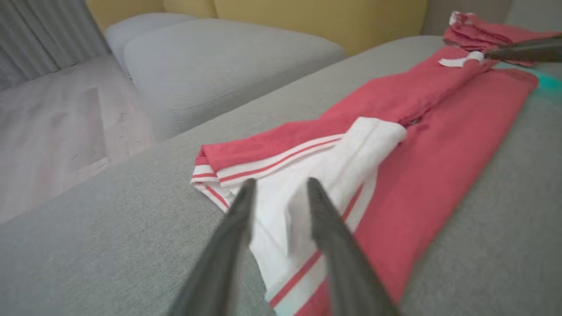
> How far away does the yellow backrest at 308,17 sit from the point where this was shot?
Approximately 75.0 cm
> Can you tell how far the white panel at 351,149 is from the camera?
Approximately 15.5 cm
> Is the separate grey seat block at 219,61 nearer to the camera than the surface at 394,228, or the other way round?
The surface at 394,228
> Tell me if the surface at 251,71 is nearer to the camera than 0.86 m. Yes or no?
Yes
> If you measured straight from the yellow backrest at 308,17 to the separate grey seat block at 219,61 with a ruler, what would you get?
Approximately 41.9 cm
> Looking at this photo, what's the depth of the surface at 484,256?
Approximately 13.2 cm
